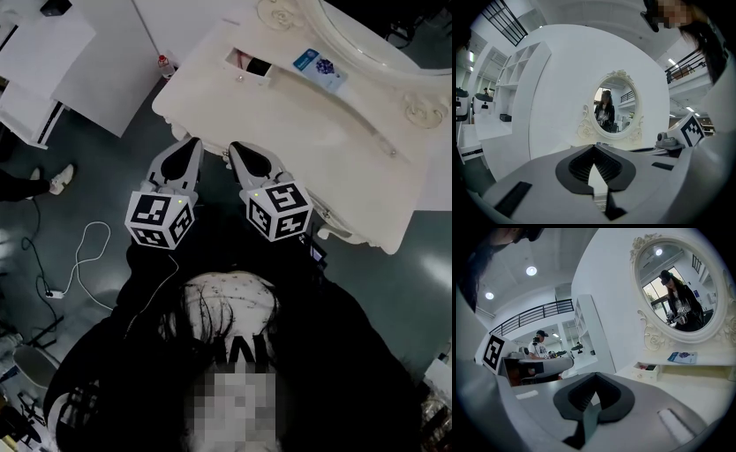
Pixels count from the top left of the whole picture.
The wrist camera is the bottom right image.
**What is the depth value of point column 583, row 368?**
Somewhere near 90.6 centimeters.

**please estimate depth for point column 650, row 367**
It's 31.2 centimeters away.

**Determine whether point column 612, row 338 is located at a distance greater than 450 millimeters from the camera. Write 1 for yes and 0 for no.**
1

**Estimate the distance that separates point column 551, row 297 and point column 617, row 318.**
About 452.8 centimeters.

